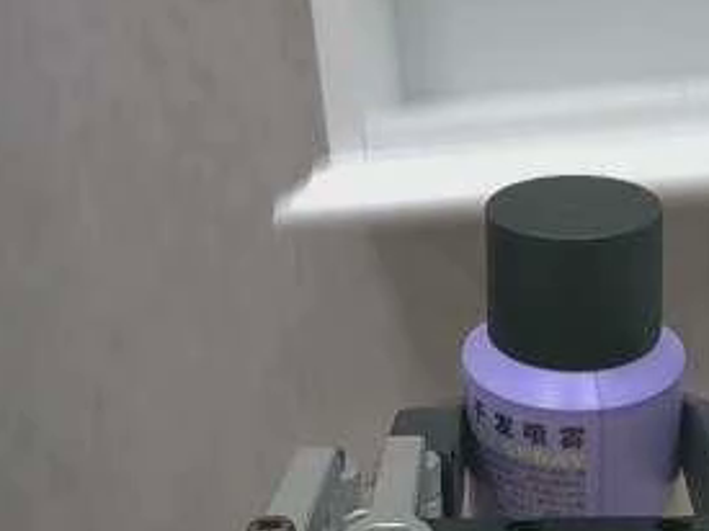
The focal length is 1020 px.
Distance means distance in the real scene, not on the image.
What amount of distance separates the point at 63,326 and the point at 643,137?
362mm

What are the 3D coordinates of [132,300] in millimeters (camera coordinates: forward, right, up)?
(603, -122, -19)

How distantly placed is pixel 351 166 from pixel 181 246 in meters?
0.174

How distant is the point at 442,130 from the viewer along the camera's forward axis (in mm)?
434

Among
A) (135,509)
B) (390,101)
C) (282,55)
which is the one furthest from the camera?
(135,509)

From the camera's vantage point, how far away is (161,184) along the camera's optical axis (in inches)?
22.91

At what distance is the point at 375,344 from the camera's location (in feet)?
1.876

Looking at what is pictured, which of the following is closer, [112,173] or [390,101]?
[390,101]

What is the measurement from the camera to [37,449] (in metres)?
0.642

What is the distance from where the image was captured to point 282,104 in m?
0.554

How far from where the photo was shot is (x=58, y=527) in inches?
25.62

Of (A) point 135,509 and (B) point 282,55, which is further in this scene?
(A) point 135,509

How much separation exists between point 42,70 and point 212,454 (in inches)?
9.30

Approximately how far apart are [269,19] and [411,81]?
0.280 feet

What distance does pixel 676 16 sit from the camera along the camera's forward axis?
1.590ft

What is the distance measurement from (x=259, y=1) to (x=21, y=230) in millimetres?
192

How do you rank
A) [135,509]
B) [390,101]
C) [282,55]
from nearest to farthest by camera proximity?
[390,101] < [282,55] < [135,509]

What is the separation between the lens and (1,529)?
0.661 m

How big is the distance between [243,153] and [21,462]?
0.236 meters

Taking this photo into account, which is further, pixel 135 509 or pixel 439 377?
pixel 135 509

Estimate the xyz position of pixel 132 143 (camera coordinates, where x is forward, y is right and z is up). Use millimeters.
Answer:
(580, -119, 68)

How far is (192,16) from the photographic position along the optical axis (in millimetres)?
555

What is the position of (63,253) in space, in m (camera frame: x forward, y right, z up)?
(0.607, -0.161, 0.008)
